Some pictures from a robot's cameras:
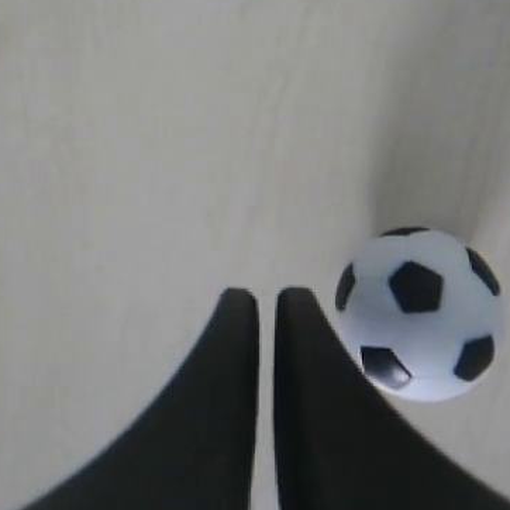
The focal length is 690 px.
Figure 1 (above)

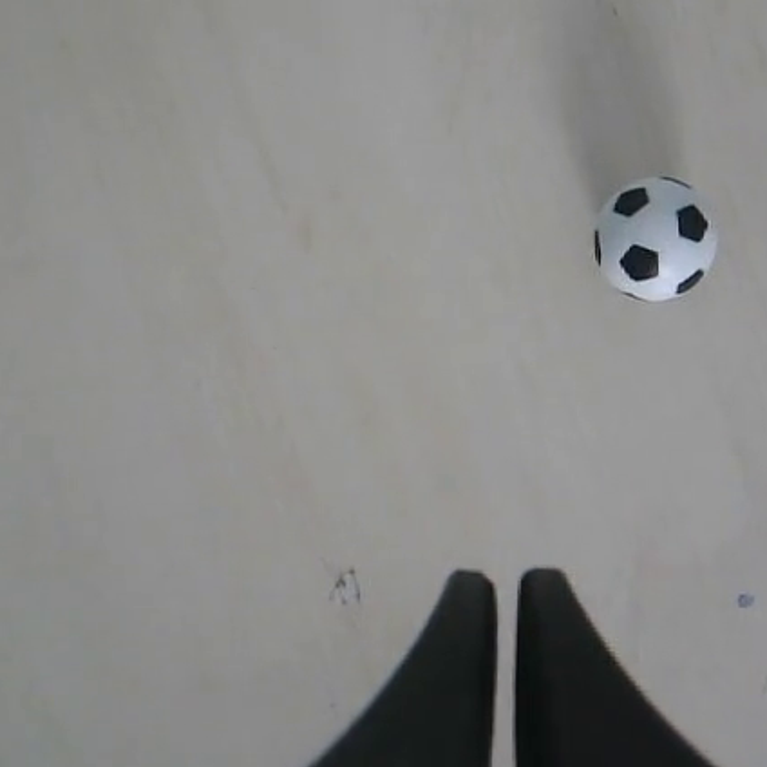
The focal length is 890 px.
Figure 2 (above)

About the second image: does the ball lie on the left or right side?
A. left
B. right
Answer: B. right
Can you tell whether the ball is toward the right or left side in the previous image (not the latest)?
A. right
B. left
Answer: A. right
